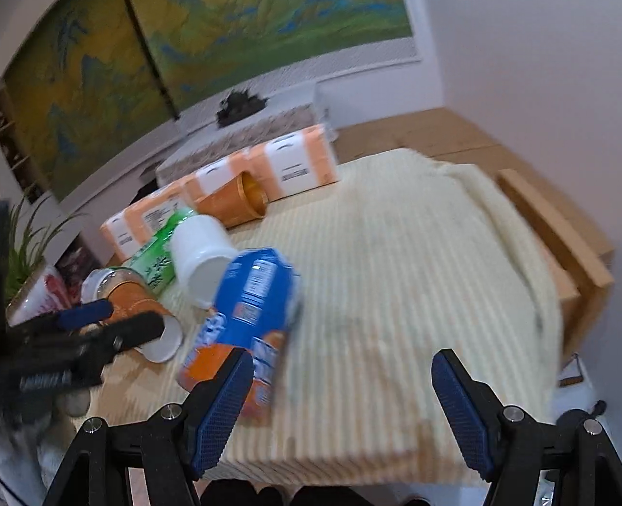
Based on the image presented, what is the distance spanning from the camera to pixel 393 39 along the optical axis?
4.287ft

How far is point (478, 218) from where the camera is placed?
0.957 ft

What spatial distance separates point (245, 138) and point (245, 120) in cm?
14.4

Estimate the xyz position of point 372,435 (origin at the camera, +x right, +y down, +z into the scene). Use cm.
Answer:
(3.6, 11.3, 15.7)

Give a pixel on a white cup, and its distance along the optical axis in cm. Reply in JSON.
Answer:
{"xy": [200, 257], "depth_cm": 26.1}

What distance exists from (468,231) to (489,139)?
1.106 m

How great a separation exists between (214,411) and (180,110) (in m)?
1.968

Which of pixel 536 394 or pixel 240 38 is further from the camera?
pixel 240 38

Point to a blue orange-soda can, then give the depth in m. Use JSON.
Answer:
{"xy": [248, 319], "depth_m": 0.193}

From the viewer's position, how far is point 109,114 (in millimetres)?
1526

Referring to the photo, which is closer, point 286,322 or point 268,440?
point 268,440

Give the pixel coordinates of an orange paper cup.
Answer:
(143, 306)

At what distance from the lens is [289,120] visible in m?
0.994

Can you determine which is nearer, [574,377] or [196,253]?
[196,253]

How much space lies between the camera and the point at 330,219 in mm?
358

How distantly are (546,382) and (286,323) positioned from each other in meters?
0.216

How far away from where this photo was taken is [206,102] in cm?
157.5

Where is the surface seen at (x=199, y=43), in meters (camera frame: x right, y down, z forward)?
(-0.681, -1.227, 1.326)

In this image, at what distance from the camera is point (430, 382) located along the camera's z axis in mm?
166

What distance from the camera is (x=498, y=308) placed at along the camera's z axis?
0.616 ft
